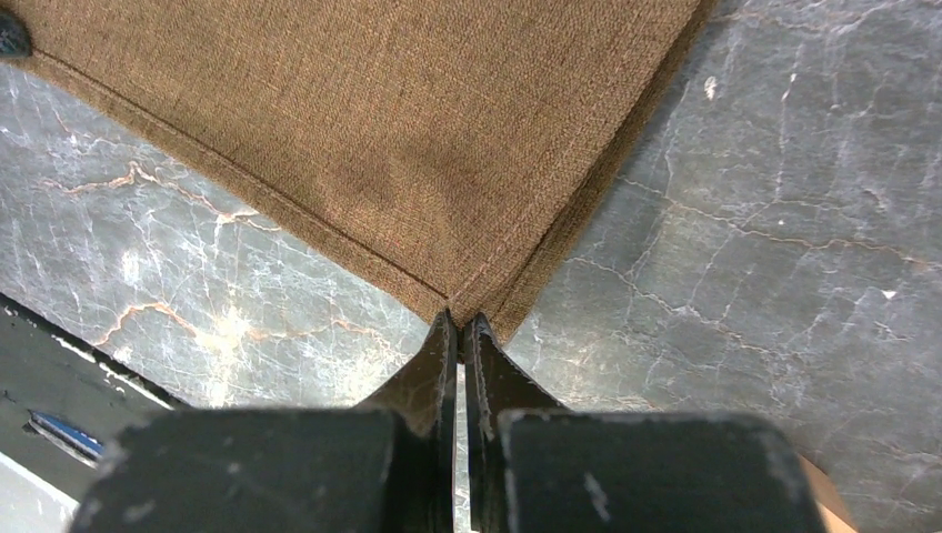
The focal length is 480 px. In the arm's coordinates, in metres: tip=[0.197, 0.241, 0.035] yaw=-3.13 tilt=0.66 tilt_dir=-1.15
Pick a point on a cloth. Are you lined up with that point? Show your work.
Cloth: pixel (420, 127)
Where the gripper would land if lowered vertically: (478, 303)
Offset right in the picture ≈ -0.021 m
Offset up in the picture ≈ 0.058 m
Picture right, in the arm's axes = (cos(yaw), sin(yaw)) = (cos(-3.13), sin(-3.13)) = (-1.000, -0.012)
Picture up, in the arm's axes = (-sin(yaw), cos(yaw)) = (0.012, -1.000)
Move = offset right × picture right + offset up × picture up = -0.021 × (-1.000, -0.012) + 0.058 × (0.012, -1.000) = (0.022, -0.058) m
Target = tip + move = (0.197, 0.241) + (0.022, -0.058) = (0.219, 0.183) m
Distance to move = √(0.022² + (-0.058)²) = 0.062 m
Lined up (within 0.02 m)? 0.062 ≥ 0.02, so no
